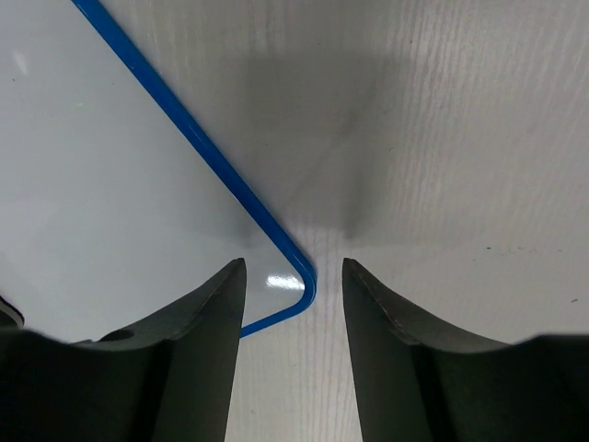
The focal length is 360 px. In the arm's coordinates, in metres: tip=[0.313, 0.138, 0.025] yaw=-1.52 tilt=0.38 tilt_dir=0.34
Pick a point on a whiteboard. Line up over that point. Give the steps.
Whiteboard: pixel (120, 221)
Spot straight below the gripper: (296, 247)
Gap right in the image ~ -0.083 m
Gap up in the image ~ 0.009 m
Image right, in the arm's axes = (cos(yaw), sin(yaw)) = (cos(-1.52), sin(-1.52)) = (0.051, -0.999)
Image up, in the arm's axes = (-sin(yaw), cos(yaw)) = (0.999, 0.051)
Move = gap right * image right + gap up * image up = -0.083 * (0.051, -0.999) + 0.009 * (0.999, 0.051) = (0.005, 0.083) m
Target = tip + move = (0.313, 0.138) + (0.005, 0.083) = (0.318, 0.221) m
Distance to move = sqrt(0.005**2 + 0.083**2) = 0.083 m
Lined up before moving (within 0.02 m)? 0.083 >= 0.02, so no
